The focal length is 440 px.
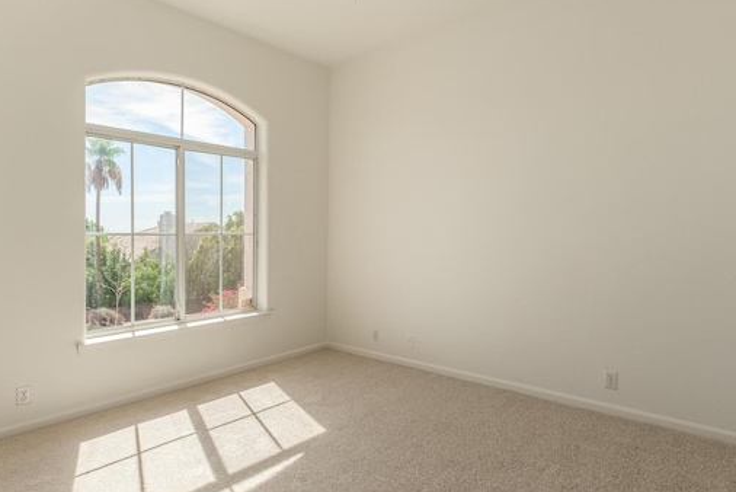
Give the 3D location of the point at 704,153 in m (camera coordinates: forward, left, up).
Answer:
(2.71, -2.05, 0.57)

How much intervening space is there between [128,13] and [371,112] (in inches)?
85.8

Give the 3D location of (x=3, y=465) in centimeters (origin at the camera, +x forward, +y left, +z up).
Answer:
(238, 195, -117)

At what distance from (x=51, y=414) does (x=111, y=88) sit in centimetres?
228

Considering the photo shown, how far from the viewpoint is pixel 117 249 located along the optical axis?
3285 mm

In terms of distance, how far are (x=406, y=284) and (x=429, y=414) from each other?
1349 mm

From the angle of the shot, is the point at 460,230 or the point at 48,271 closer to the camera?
the point at 48,271

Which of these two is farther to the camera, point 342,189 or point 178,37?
point 342,189

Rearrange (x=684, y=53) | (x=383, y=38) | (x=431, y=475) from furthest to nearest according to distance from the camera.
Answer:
1. (x=383, y=38)
2. (x=684, y=53)
3. (x=431, y=475)

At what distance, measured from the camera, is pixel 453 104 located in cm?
379

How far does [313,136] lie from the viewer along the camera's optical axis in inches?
181

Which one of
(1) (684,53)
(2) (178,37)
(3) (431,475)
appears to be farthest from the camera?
(2) (178,37)

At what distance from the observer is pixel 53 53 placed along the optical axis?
2.80 m

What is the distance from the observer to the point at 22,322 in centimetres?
274

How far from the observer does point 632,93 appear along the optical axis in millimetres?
2934

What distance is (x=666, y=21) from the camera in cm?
279

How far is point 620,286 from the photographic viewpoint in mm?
3031

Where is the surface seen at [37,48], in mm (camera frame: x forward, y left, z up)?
(2741, 2096, 1250)

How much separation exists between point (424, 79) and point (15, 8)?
9.75 feet

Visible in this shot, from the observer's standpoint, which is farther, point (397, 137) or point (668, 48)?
point (397, 137)

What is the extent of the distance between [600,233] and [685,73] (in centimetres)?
111

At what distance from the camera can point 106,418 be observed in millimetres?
2975

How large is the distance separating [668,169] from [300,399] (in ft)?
9.72
